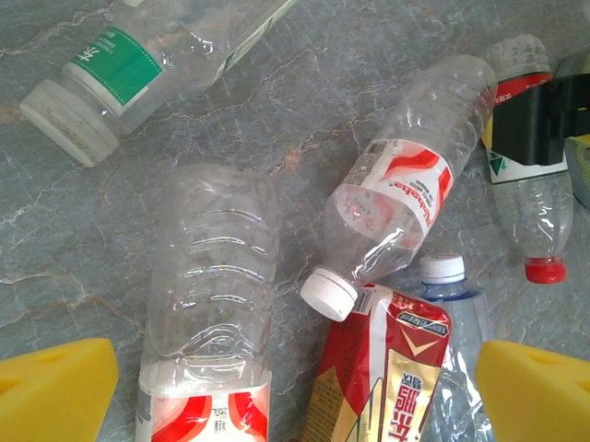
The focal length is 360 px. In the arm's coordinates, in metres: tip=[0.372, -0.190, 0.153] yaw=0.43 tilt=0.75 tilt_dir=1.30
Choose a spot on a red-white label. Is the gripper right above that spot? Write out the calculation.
Red-white label: pixel (234, 416)
Going straight down, the gripper lands at: (204, 315)
Offset right in the picture ≈ 0.014 m
Offset up in the picture ≈ -0.047 m
Picture right, in the arm's axes = (cos(yaw), sin(yaw)) = (cos(0.43), sin(0.43)) = (0.909, 0.417)
Picture up, in the arm's axes = (-sin(yaw), cos(yaw)) = (-0.417, 0.909)
Move = offset right × picture right + offset up × picture up = 0.014 × (0.909, 0.417) + (-0.047) × (-0.417, 0.909) = (0.032, -0.037) m
Target = tip + move = (0.372, -0.190) + (0.032, -0.037) = (0.404, -0.227) m
Distance to move = √(0.032² + (-0.037)²) = 0.049 m
Lined up (within 0.02 m)? 0.049 ≥ 0.02, so no
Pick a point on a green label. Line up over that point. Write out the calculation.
Green label: pixel (117, 62)
Going straight down, the gripper lands at: (204, 315)
Offset right in the picture ≈ -0.040 m
Offset up in the picture ≈ 0.115 m
Picture right, in the arm's axes = (cos(yaw), sin(yaw)) = (cos(0.43), sin(0.43)) = (0.909, 0.417)
Picture up, in the arm's axes = (-sin(yaw), cos(yaw)) = (-0.417, 0.909)
Move = offset right × picture right + offset up × picture up = -0.040 × (0.909, 0.417) + 0.115 × (-0.417, 0.909) = (-0.084, 0.088) m
Target = tip + move = (0.372, -0.190) + (-0.084, 0.088) = (0.288, -0.102) m
Distance to move = √((-0.084)² + 0.088²) = 0.122 m
Lined up before the move (within 0.02 m)? 0.122 ≥ 0.02, so no
